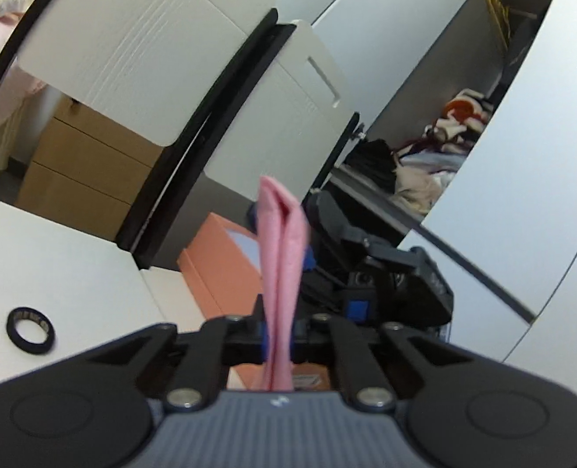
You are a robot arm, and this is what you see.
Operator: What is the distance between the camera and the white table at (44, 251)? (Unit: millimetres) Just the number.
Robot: 330
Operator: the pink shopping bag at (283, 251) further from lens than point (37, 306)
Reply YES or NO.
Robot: NO
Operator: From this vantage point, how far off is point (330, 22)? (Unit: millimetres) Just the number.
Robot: 683
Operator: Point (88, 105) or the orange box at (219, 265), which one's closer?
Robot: point (88, 105)
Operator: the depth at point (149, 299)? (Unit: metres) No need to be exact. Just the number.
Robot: 0.43
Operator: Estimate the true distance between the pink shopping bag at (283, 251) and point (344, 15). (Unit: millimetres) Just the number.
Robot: 815
